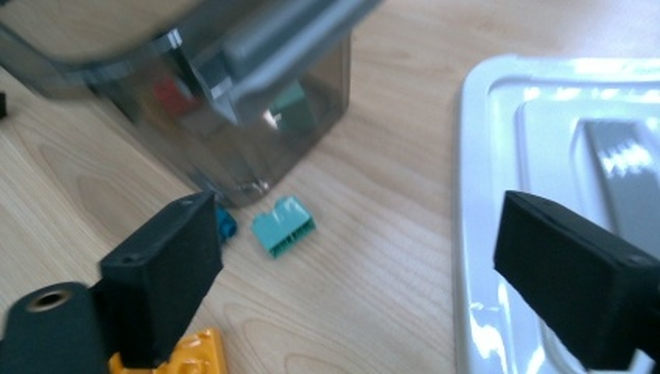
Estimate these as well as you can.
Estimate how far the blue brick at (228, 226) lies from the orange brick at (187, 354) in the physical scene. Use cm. Approximately 6.9 cm.
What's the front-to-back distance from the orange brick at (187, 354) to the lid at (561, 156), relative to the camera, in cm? Approximately 2.9 cm.
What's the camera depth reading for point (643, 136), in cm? Approximately 19.4 cm.
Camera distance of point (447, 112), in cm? Approximately 23.3 cm.
